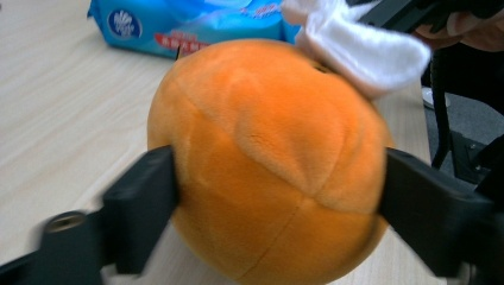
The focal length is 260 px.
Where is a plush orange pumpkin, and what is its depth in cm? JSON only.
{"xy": [262, 160], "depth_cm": 7.0}
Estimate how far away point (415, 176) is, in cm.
7.0
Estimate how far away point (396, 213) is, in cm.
7.7
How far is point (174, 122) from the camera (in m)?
0.084
